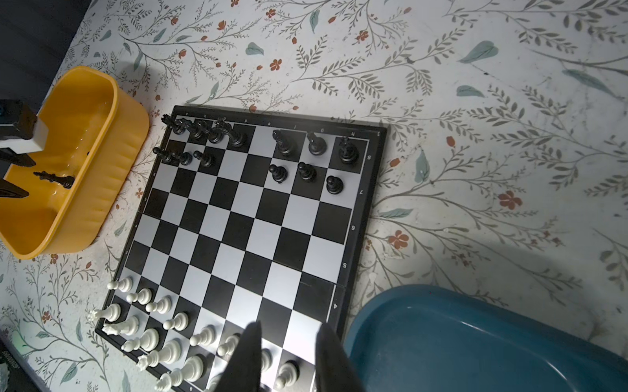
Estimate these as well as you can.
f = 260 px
* **the teal tray at <497, 365> depth value:** 207 millimeters
* **the board at <248, 222> depth estimate:** 272 millimeters
* **the spot at <207, 190> camera depth:** 296 millimeters
